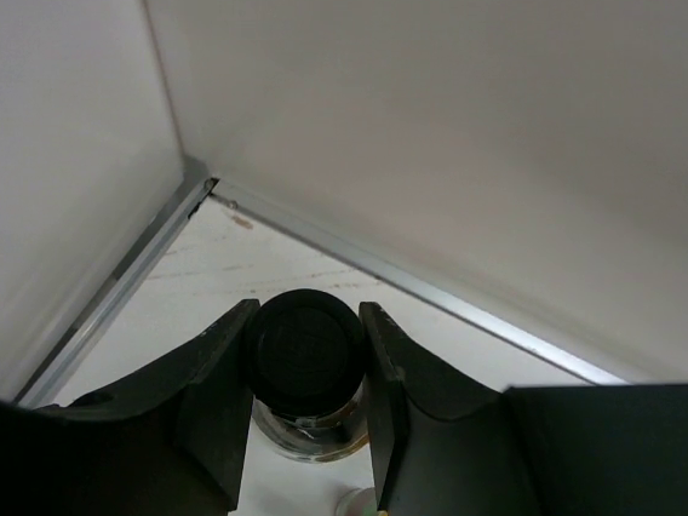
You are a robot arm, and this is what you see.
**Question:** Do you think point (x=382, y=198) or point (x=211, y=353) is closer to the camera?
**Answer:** Point (x=211, y=353)

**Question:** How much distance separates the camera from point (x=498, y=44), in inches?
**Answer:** Roughly 12.3 inches

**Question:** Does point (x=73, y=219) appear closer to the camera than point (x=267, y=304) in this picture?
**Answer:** No

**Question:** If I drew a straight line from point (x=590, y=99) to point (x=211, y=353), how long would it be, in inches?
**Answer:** Roughly 12.4 inches

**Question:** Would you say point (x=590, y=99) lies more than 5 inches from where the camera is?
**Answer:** Yes

